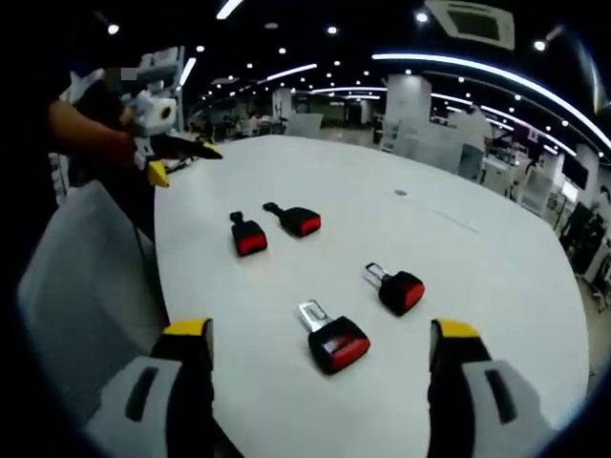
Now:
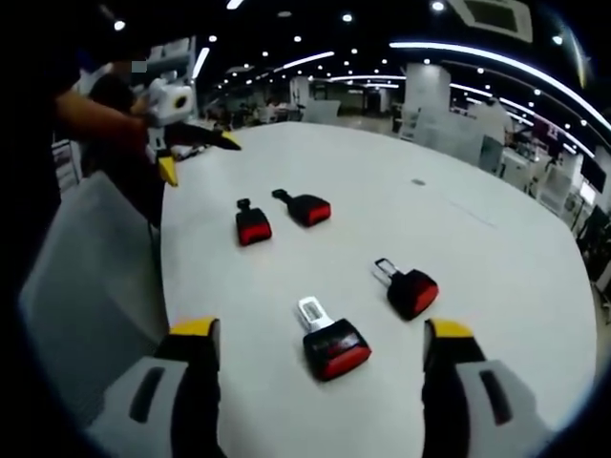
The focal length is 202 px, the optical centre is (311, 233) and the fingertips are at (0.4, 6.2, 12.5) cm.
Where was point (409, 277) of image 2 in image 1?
[397, 278]
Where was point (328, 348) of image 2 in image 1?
[332, 343]
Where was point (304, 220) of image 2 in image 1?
[296, 231]
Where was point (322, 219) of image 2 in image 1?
[313, 230]
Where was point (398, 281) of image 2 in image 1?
[387, 283]
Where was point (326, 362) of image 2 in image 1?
[330, 355]
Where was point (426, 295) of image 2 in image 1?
[413, 293]
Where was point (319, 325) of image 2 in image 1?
[320, 324]
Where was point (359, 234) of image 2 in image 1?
[348, 242]
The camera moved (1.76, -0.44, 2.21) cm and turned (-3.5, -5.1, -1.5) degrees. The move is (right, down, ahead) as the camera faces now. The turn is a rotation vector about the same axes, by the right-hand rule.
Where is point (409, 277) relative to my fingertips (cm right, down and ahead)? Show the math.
In image 1: (397, 278)
Lens distortion: small
Corrected for the turn = (397, 278) rotated by (3.5, 5.1, 1.5) degrees = (417, 269)
Shift in x = 417 − 409 = 8 px, too small to triangulate
Estimated depth ≈ 20.3 cm
Right of the camera ≈ 10.8 cm
Down from the camera ≈ 4.9 cm
Offset = (right, down, depth) − fingertips = (10.8, 4.9, 20.3) − (0.4, 6.2, 12.5) = (10.4, -1.3, 7.8) cm
Between the fingers? no
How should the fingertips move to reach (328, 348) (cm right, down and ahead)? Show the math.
In image 1: (332, 343)
Lens distortion: significant, but it mostly cancels in the depth
Corrected for the turn = (332, 343) rotated by (3.5, 5.1, 1.5) degrees = (347, 329)
Shift in x = 347 − 328 = 19 px
Pixels from centre = 347 − 311 = 36 px
Depth = (focal length × move right − pixels from centre × move ahead) / shift = (202 × 1.76 − 36 × 2.21) / 19 = (355.52 − 79.56) / 19 = 275.96 / 19 = 14.5 cm
Right of the camera ≈ 1.4 cm
Down from the camera ≈ 9.4 cm
Offset = (right, down, depth) − fingertips = (1.4, 9.4, 14.5) − (0.4, 6.2, 12.5) = (1.0, 3.2, 2.0) cm
Between the fingers? no
